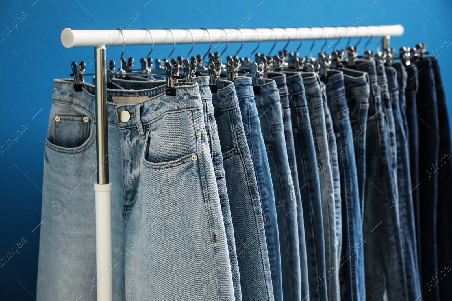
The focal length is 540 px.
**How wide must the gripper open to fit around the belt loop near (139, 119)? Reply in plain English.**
1.0 centimeters, roughly.

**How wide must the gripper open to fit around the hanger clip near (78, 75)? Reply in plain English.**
2.7 centimeters, roughly.

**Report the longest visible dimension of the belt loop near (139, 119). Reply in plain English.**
Around 6.1 centimeters, longest side.

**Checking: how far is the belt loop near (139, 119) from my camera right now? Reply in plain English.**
97.9 centimeters or so.

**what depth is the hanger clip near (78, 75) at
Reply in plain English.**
The hanger clip near (78, 75) sits about 106.1 centimeters away.

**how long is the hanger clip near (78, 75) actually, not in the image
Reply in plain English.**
around 5.9 centimeters

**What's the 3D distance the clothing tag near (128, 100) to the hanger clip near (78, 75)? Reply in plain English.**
About 11.5 centimeters.

